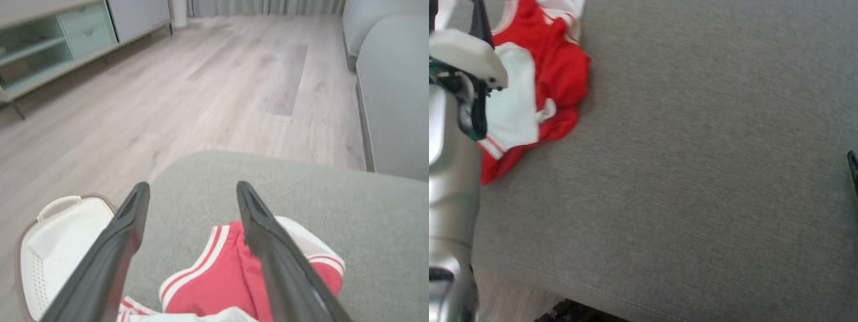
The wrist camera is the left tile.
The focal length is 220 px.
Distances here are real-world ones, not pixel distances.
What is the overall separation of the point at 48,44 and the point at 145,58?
0.819 m

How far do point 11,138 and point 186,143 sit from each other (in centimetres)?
100.9

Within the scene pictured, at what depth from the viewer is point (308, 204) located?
0.866 feet

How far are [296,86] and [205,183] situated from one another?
1260mm

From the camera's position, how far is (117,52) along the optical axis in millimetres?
2169

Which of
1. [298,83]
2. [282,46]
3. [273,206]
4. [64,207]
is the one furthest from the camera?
[282,46]

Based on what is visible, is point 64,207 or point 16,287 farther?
point 64,207

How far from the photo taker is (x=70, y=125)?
116.9 cm

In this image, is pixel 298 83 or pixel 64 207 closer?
pixel 64 207

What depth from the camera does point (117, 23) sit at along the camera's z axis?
173.1 centimetres

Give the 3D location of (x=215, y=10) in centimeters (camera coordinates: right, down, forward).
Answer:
(0.9, -211.0, 315.3)

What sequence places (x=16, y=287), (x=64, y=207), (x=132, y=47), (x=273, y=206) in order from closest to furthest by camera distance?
(x=273, y=206), (x=16, y=287), (x=64, y=207), (x=132, y=47)

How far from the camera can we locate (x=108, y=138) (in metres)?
1.050

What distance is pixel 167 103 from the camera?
4.226 ft

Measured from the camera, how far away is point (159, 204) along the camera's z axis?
0.926 ft

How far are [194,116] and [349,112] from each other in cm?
74.6

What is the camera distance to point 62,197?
77.3 centimetres

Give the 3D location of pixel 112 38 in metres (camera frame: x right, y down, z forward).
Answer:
(-0.824, -0.995, 1.743)

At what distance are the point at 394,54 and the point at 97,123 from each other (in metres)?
1.308

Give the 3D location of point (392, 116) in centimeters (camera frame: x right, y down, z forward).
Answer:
(48.0, -12.2, 63.7)

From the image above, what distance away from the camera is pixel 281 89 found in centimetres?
134.1

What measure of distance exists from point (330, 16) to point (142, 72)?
2347mm

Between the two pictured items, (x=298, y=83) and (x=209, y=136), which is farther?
(x=298, y=83)
